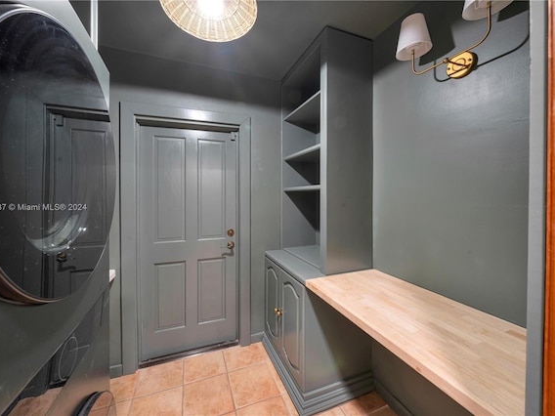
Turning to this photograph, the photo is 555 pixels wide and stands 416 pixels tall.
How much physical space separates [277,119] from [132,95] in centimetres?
119

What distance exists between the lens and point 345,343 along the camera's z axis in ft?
4.87

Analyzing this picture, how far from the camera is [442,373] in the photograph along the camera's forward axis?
66 centimetres

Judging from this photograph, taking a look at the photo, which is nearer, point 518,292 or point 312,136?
point 518,292

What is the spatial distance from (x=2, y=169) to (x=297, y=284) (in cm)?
137

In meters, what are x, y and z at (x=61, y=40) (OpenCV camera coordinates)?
(-0.56, -0.43, 0.55)

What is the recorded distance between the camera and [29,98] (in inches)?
17.6

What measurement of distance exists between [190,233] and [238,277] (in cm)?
60

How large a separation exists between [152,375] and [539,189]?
2339mm

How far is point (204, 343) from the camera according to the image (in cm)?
196

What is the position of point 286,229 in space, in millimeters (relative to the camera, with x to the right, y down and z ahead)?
(89, 214, 2126)

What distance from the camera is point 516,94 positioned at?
889 millimetres

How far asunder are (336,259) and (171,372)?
5.18 ft

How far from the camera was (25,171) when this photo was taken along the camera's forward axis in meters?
0.43

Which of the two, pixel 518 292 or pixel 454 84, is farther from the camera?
pixel 454 84

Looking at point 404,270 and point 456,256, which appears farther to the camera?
point 404,270

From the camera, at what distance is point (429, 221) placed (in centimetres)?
123

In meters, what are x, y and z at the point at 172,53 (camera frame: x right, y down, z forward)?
(-0.82, -1.21, 1.70)

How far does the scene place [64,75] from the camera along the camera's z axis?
57 cm

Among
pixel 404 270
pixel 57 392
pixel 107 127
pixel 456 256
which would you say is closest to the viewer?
pixel 57 392

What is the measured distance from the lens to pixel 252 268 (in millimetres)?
2032

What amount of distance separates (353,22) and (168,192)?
1826 millimetres

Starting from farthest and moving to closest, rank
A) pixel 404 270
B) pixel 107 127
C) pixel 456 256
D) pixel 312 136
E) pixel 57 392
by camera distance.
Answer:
pixel 312 136
pixel 404 270
pixel 456 256
pixel 107 127
pixel 57 392
